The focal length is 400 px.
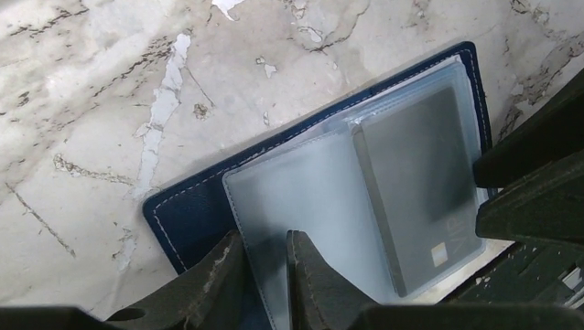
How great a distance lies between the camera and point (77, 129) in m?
0.129

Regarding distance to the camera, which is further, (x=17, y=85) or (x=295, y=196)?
(x=295, y=196)

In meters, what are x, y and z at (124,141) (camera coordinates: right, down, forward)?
(-0.057, -0.008, 0.135)

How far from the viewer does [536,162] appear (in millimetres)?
178

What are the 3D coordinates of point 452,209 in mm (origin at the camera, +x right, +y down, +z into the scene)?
(78, 22, 192)

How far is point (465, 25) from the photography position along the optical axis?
0.187 m

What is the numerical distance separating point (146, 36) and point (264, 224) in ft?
0.263

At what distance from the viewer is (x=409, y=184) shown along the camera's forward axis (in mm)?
180

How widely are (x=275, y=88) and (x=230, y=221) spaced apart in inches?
2.15

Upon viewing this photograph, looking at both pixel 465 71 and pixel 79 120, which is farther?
pixel 465 71

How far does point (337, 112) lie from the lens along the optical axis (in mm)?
166

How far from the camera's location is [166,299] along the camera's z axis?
80 millimetres

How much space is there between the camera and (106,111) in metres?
0.132

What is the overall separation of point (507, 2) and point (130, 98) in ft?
0.587

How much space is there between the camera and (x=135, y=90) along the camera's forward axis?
13.5cm

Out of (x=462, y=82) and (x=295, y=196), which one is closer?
(x=295, y=196)

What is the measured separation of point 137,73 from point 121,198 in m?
0.043

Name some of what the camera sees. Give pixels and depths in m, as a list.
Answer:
- dark grey credit card (420, 186): 0.183 m
